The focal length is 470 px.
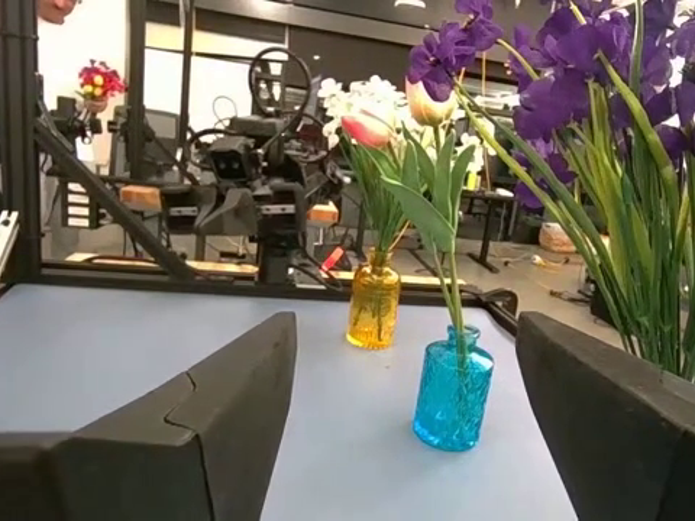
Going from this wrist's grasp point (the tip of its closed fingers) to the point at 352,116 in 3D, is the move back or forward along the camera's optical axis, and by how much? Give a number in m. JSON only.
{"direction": "forward", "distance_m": 0.241}

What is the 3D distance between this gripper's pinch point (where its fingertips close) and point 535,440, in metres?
0.409

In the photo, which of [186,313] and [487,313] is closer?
[186,313]

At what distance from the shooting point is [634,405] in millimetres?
67

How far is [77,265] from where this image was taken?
0.771m

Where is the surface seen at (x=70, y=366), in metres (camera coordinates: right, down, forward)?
(-0.282, 0.108, 0.495)

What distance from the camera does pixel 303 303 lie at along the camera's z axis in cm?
76.3

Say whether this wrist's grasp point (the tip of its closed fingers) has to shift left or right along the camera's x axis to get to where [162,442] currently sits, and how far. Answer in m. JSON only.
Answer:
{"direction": "left", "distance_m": 0.038}

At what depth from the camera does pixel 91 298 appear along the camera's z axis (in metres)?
0.681

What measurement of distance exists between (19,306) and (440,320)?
58.8 centimetres

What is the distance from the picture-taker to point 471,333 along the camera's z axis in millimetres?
424

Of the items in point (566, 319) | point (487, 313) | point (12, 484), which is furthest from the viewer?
point (566, 319)

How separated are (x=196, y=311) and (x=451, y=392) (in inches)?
16.05

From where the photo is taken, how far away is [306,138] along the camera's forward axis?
638 millimetres

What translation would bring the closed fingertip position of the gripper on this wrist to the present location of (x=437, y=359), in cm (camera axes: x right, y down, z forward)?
(6.5, 7.1, 31.2)

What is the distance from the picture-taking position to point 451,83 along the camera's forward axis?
0.211 meters

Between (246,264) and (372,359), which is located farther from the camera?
(246,264)

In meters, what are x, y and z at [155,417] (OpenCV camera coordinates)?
(-0.025, 0.020, 0.062)

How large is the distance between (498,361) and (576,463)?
1.861 ft

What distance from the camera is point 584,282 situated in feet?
14.356

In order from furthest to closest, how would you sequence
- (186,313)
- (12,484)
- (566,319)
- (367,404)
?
(566,319), (186,313), (367,404), (12,484)

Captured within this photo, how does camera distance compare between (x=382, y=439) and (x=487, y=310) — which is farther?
(x=487, y=310)

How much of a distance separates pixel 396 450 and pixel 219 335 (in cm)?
29.2

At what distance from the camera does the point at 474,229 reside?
5121 mm

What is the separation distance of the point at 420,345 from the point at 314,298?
211mm

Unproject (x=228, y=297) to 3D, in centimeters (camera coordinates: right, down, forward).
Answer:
(-18.5, 5.7, 74.9)

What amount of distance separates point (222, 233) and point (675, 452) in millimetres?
526
